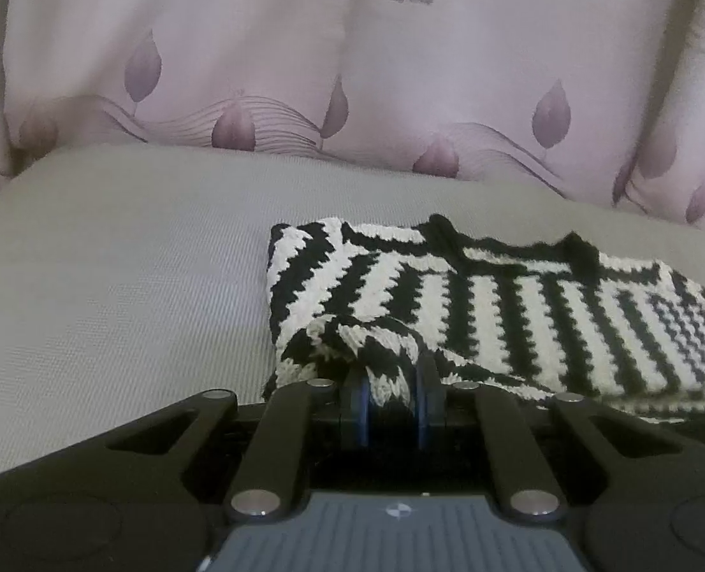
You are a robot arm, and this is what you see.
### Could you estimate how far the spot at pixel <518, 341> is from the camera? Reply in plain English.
0.317 metres, roughly.

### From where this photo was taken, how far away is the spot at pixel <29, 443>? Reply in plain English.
The depth is 0.222 metres.

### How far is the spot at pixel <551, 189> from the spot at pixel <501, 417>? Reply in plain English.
Roughly 0.595 metres.

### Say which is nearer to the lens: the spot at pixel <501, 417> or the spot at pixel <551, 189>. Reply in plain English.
Pretty sure it's the spot at pixel <501, 417>.

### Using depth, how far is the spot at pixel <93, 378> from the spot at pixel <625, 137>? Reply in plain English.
My estimate is 0.658 metres.

